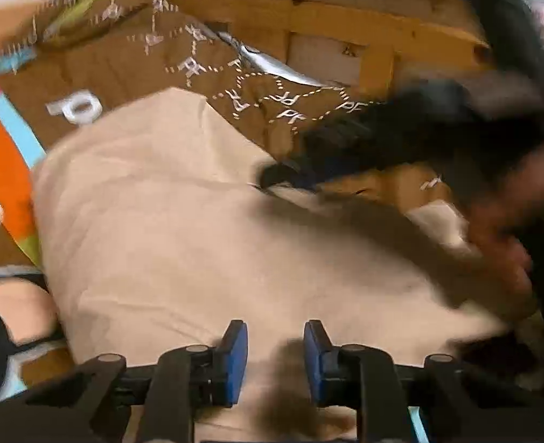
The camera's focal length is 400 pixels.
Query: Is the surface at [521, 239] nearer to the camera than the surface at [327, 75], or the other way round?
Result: the surface at [521, 239]
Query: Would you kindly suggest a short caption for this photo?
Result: Crumpled beige cloth on brown patterned fabric, seen from a gripper's camera.
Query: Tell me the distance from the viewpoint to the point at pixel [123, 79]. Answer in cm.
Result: 51.3cm
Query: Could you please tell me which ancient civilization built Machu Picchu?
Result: Machu Picchu was built by the Inca.
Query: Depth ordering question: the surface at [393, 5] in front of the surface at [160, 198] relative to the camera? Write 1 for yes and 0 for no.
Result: 0
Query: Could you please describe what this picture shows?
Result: A crumpled piece of beige fabric, possibly a garment, lies on brown patterned fabric, with dark gripper fingers at the bottom edge and a blurry black device at the upper right.
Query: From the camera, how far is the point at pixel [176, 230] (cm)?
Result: 20.4cm
